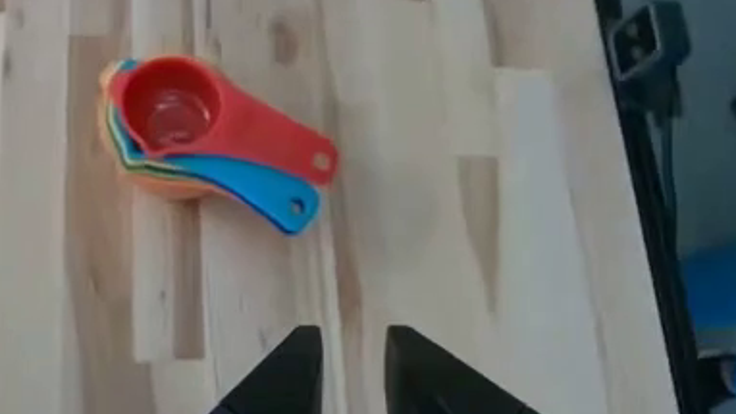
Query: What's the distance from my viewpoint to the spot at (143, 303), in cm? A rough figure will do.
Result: 39 cm, roughly.
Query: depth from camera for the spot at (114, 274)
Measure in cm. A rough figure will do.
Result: Depth: 39 cm.
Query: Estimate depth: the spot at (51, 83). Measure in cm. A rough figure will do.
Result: That's 42 cm.
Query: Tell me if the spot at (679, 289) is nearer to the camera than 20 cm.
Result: no
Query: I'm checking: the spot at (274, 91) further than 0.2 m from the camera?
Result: yes
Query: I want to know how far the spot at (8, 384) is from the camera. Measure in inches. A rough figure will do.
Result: 14 in or so.
